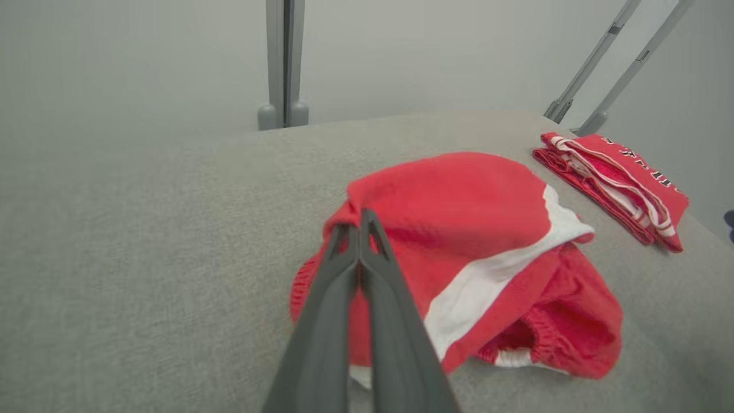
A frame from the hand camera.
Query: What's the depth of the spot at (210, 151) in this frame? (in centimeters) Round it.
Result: It's about 28 cm away.
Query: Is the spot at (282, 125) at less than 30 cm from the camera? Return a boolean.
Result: False
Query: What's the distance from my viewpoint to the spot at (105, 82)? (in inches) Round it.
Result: That's 17 in.
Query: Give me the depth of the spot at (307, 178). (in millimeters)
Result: I'd say 266 mm.
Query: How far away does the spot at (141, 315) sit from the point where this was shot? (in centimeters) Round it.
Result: Looks like 16 cm.
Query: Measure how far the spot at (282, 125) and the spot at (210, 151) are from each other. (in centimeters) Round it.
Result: Roughly 36 cm.
